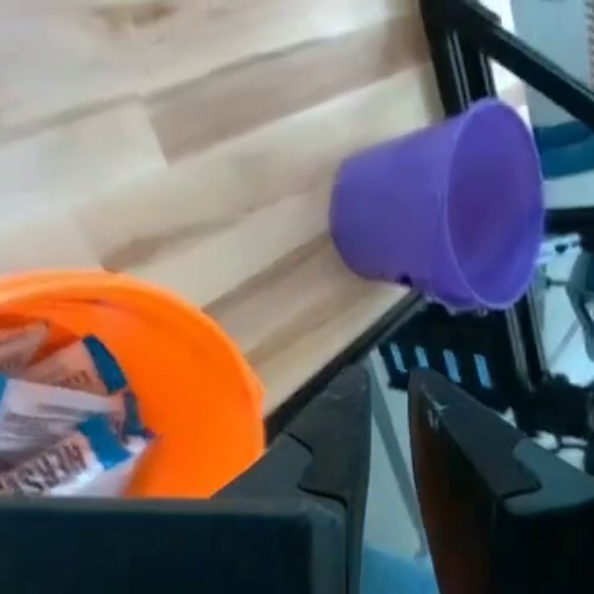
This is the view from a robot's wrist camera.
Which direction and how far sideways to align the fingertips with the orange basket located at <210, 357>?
left: 6.8 centimetres

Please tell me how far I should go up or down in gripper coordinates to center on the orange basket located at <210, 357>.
down: 4.5 centimetres

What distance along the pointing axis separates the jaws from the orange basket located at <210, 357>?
roughly 11.0 centimetres

